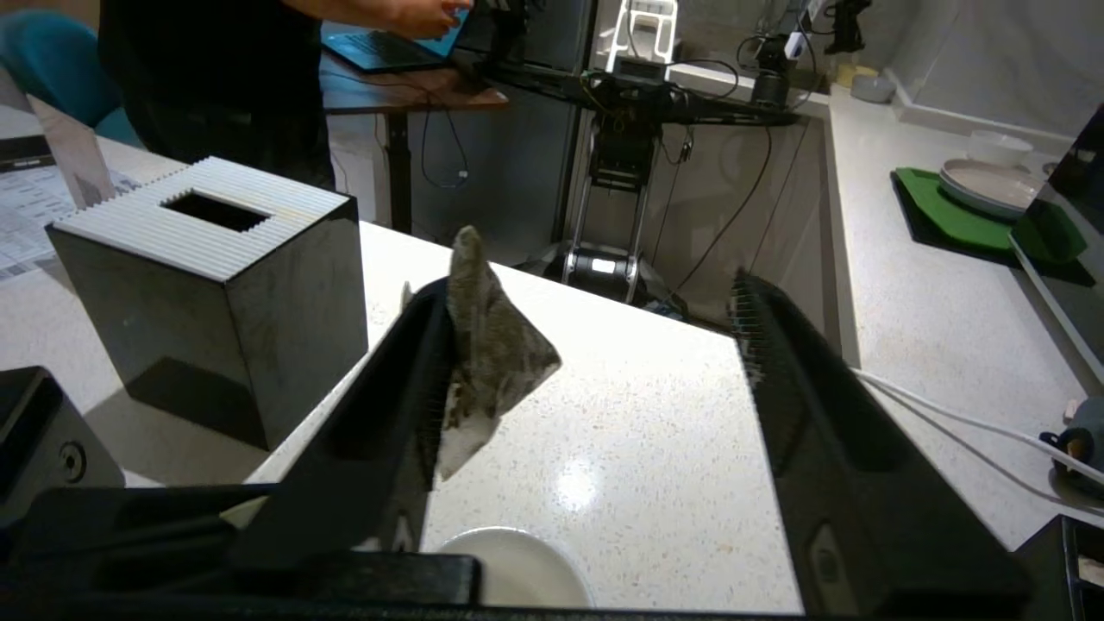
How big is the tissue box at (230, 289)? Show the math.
Physical size ~ 21.3 cm
Edge pixels: (181, 169), (289, 433)
Apparent size = sqrt((289 - 181)**2 + (433 - 169)**2) = 285 px
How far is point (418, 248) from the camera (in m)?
0.65
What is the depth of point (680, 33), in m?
1.76
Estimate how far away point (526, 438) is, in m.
0.45
